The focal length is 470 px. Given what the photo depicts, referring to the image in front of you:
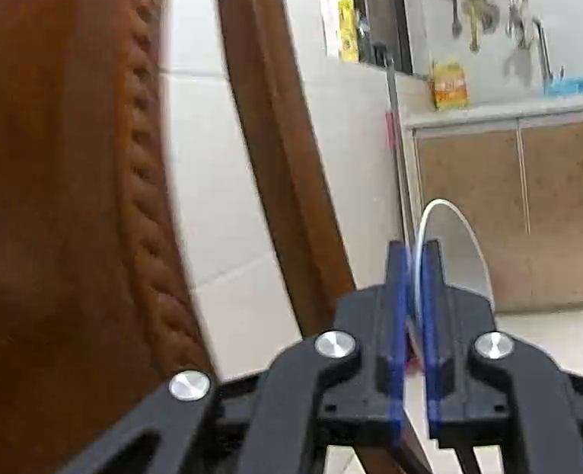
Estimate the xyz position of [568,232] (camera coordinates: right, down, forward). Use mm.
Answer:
(969, 20, 1453)

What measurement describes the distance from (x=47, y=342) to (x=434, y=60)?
2.204 meters

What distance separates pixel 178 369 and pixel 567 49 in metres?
2.131

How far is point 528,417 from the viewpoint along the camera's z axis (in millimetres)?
62

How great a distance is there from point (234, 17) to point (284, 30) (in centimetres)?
3.2

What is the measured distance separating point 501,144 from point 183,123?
1.231m

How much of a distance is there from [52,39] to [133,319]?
105 millimetres

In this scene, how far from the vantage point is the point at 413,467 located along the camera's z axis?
19.3cm

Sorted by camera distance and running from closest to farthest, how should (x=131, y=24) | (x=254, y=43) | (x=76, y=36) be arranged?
(x=76, y=36), (x=131, y=24), (x=254, y=43)

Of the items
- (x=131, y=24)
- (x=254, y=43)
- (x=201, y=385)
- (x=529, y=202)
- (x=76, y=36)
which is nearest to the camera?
(x=201, y=385)

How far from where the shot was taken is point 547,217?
1.476 m

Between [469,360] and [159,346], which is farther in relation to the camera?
[159,346]

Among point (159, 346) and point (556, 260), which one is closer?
point (159, 346)

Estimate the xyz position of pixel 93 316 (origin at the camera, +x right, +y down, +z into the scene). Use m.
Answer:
(-0.069, 0.030, 0.151)

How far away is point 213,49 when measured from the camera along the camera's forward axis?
27.56 inches

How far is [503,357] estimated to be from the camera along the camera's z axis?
0.251 ft

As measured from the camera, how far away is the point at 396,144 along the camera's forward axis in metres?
1.358

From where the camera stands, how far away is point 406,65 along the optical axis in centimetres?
198.1

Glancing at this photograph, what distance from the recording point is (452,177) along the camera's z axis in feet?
5.285

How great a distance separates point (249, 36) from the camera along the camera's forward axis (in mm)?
253

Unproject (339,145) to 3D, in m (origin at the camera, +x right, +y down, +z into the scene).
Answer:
(0.113, -0.219, 1.095)

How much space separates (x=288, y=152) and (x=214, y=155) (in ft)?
1.586

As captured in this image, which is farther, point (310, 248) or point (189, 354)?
point (310, 248)
